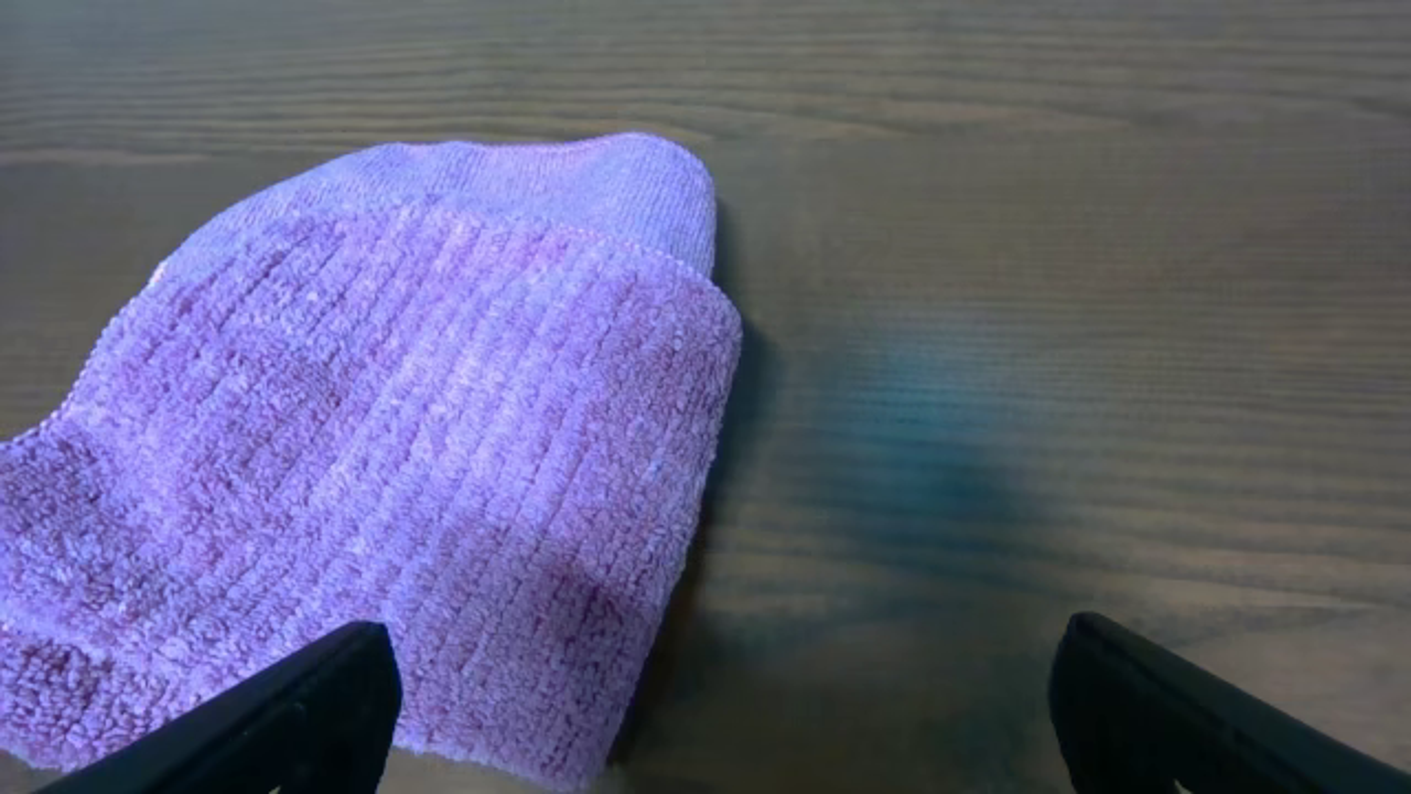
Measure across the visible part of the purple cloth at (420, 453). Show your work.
Physical size ≈ 15.4 cm
Opposite edges: (19, 437), (706, 466)
Apparent size = √((706 - 19)² + (466 - 437)²) = 688 px
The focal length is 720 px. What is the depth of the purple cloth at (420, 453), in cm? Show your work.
Distance from the camera = focal length × physical size / apparent size = 720 × 15.4 / 688 = 16.1 cm
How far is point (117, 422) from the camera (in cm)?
16.0
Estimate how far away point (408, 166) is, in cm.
21.7
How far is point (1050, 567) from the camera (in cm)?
18.4
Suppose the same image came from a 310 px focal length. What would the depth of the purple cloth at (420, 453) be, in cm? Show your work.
Distance from the camera = focal length × physical size / apparent size = 310 × 15.4 / 688 = 6.9 cm
